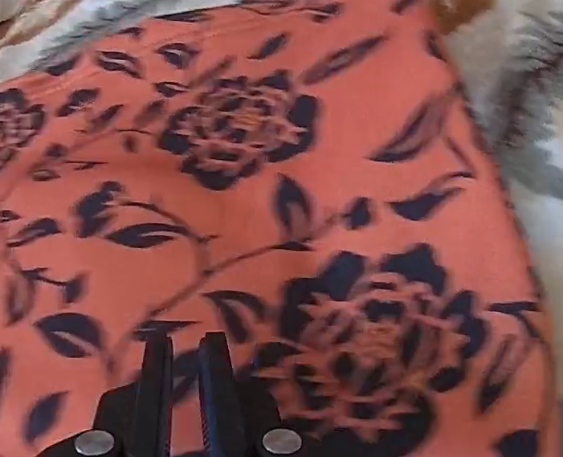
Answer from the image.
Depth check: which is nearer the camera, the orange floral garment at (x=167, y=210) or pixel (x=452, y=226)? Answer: Pixel (x=452, y=226).
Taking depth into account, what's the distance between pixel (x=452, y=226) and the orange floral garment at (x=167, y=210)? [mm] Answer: 109 millimeters.
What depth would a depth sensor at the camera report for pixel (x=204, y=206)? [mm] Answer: 195 millimeters.
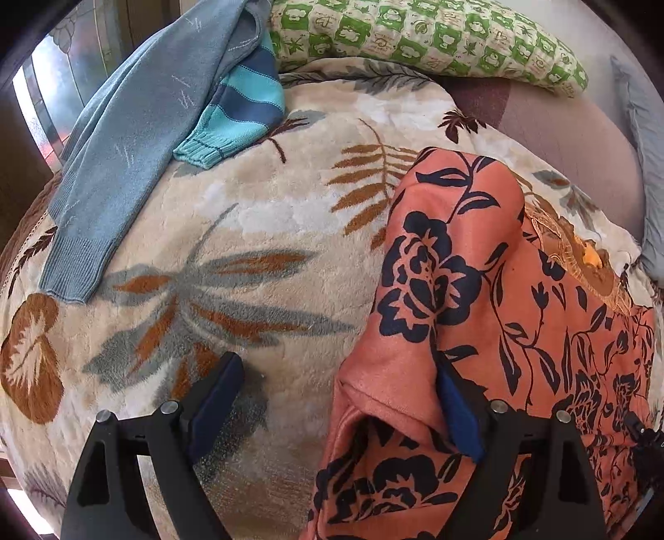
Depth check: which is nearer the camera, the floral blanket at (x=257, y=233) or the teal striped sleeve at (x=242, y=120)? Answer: The floral blanket.
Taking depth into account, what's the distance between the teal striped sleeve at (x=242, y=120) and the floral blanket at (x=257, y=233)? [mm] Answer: 155 millimeters.
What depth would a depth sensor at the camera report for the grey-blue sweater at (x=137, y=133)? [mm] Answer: 177 millimeters.
